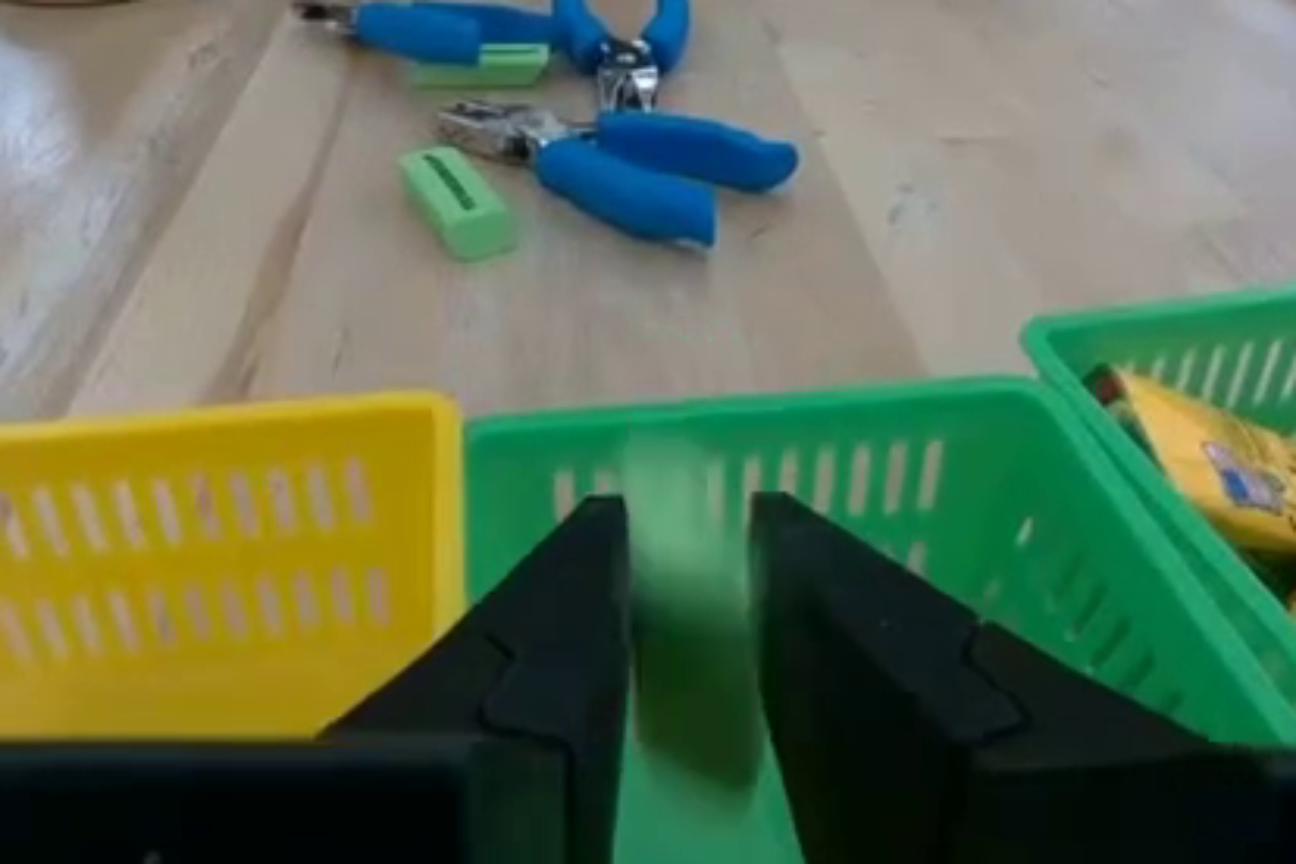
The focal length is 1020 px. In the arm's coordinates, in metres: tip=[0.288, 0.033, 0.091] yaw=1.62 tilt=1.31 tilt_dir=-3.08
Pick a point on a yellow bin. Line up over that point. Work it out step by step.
Yellow bin: pixel (176, 574)
Spot straight below the gripper: below the image
Offset right in the image ≈ -0.090 m
Offset up in the image ≈ 0.054 m
Image right, in the arm's axes = (cos(yaw), sin(yaw)) = (cos(1.62), sin(1.62)) = (-0.049, 0.999)
Image up, in the arm's axes = (-sin(yaw), cos(yaw)) = (-0.999, -0.049)
Move = offset right × image right + offset up × image up = -0.090 × (-0.049, 0.999) + 0.054 × (-0.999, -0.049) = (-0.050, -0.093) m
Goal = tip + move = (0.288, 0.033) + (-0.050, -0.093) = (0.238, -0.060) m
Distance to move = √((-0.050)² + (-0.093)²) = 0.106 m
Lined up to begin with (within 0.02 m)? 0.106 ≥ 0.02, so no
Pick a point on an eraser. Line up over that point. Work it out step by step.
Eraser: pixel (461, 201)
Spot straight below the gripper: below the image
Offset right in the image ≈ -0.054 m
Offset up in the image ≈ 0.222 m
Image right, in the arm's axes = (cos(yaw), sin(yaw)) = (cos(1.62), sin(1.62)) = (-0.049, 0.999)
Image up, in the arm's axes = (-sin(yaw), cos(yaw)) = (-0.999, -0.049)
Move = offset right × image right + offset up × image up = -0.054 × (-0.049, 0.999) + 0.222 × (-0.999, -0.049) = (-0.219, -0.065) m
Goal = tip + move = (0.288, 0.033) + (-0.219, -0.065) = (0.069, -0.032) m
Distance to move = √((-0.219)² + (-0.065)²) = 0.228 m
Lined up to begin with (within 0.02 m)? 0.228 ≥ 0.02, so no
